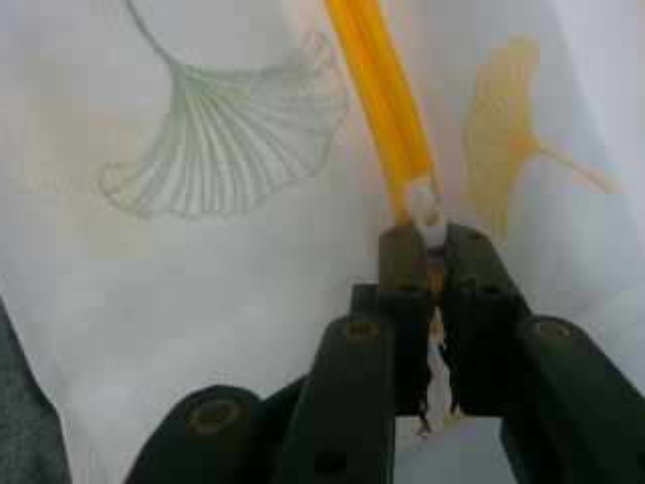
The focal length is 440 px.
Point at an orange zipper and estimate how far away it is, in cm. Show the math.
Location: (379, 91)
Endpoints: (365, 111), (409, 97)
Size in the image = √((409 - 365)² + (111 - 97)²) = 46 px
True size ≈ 1.1 cm
Depth = focal length × true size / size in the image = 440 × 1.1 / 46 = 10.5 cm
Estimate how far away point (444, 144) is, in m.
0.12
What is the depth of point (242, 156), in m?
0.12
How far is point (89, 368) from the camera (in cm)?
9.9
